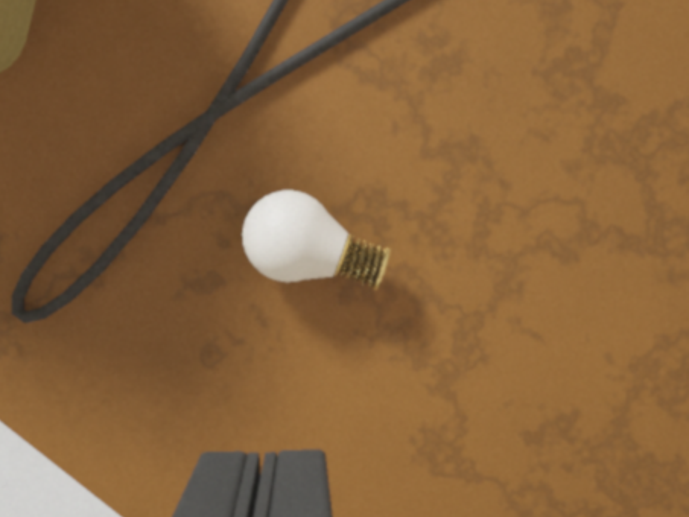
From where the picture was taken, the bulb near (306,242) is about 170 millimetres away.
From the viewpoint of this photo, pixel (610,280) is 196 millimetres away.
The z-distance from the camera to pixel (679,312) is 197 millimetres.
